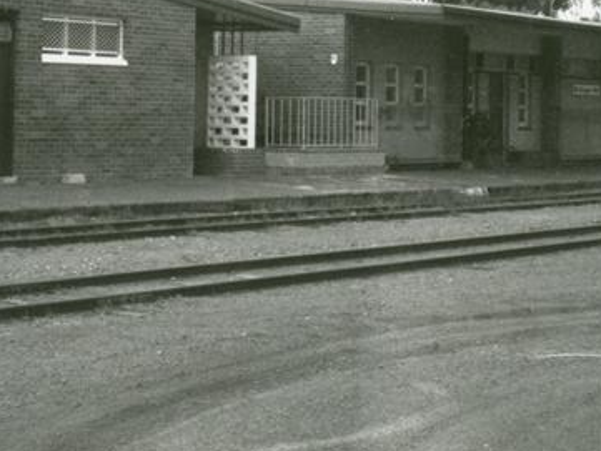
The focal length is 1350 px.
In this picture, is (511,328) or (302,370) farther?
(511,328)

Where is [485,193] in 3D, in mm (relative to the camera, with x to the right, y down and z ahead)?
(3018, -520, 22360)

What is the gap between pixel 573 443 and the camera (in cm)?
600

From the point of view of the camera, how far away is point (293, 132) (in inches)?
1020

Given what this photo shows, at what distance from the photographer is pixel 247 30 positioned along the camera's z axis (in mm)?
25246

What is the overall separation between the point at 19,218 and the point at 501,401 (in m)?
9.42

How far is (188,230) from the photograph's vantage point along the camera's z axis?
51.0 ft

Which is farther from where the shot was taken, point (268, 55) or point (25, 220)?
point (268, 55)

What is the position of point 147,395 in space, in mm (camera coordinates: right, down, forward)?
(-771, 855, 6798)

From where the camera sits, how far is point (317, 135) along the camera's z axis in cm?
2594

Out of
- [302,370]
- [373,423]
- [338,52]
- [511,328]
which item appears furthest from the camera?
[338,52]

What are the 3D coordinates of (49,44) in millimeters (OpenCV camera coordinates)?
(-3880, -2802, 20683)

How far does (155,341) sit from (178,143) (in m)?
14.6

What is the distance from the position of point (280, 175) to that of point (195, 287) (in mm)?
13626

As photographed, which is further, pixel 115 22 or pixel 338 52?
pixel 338 52

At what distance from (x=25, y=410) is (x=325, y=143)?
1983cm

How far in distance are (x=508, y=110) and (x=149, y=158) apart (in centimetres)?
1333

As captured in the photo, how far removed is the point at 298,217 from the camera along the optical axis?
17.2 m

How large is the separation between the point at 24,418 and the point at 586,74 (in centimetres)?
3155

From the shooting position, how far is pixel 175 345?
27.5ft

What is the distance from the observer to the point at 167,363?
25.3ft

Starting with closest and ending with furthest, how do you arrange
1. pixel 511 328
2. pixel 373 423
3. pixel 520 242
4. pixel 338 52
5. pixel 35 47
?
pixel 373 423
pixel 511 328
pixel 520 242
pixel 35 47
pixel 338 52

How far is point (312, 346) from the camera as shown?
841 cm
